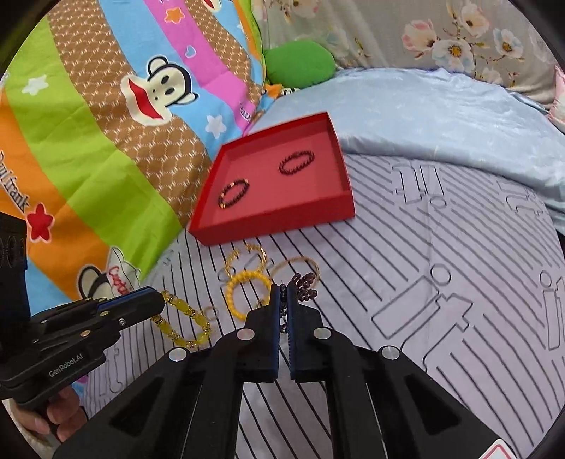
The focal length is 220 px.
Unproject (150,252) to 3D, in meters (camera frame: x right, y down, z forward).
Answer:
(-0.251, 0.028, 0.357)

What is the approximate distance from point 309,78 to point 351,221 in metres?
0.84

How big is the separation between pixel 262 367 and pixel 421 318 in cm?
17.8

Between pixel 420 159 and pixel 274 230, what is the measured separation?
11.28 inches

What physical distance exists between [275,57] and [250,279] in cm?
98.4

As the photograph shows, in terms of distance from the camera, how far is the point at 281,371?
18.3 centimetres

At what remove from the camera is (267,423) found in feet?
0.49

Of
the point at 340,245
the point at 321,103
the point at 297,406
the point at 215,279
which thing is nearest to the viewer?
the point at 297,406

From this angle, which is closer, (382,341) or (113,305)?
(113,305)

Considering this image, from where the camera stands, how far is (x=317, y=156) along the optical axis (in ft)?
1.23

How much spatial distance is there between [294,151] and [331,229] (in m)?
0.20

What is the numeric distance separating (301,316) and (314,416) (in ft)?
0.44

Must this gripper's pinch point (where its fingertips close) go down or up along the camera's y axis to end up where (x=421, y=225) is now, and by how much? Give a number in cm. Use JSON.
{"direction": "up", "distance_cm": 5.2}

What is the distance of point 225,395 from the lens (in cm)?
4.9

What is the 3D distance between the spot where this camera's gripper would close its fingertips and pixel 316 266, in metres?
0.13

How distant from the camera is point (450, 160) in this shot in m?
0.28

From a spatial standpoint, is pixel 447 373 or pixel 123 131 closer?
pixel 447 373

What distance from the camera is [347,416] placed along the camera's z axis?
0.131 ft

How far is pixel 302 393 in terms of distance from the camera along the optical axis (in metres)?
0.16

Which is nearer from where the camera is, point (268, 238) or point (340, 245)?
point (340, 245)

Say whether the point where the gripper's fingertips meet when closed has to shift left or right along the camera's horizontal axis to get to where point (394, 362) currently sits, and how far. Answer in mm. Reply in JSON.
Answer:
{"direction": "right", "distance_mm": 37}

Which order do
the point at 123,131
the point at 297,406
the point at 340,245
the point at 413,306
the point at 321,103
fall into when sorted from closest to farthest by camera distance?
the point at 297,406 → the point at 413,306 → the point at 340,245 → the point at 123,131 → the point at 321,103

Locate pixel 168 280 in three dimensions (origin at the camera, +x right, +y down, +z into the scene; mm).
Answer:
(-184, 69, 313)

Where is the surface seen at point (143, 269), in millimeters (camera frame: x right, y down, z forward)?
(-266, 61, 350)

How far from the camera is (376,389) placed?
0.188ft

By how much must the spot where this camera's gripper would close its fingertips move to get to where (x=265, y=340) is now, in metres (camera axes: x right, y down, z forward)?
(-0.008, 0.003, -0.051)

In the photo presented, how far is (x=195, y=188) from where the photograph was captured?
0.42 m
